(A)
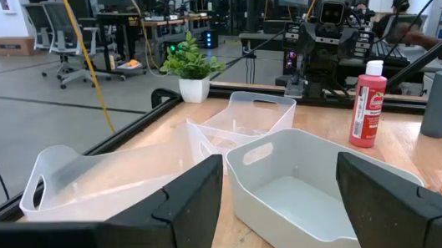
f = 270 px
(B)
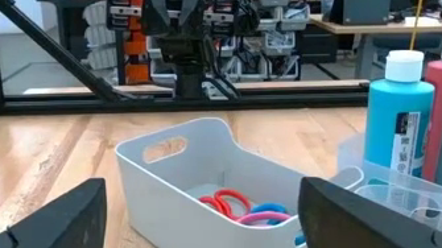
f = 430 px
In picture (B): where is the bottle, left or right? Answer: right
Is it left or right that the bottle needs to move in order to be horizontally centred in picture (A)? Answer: left
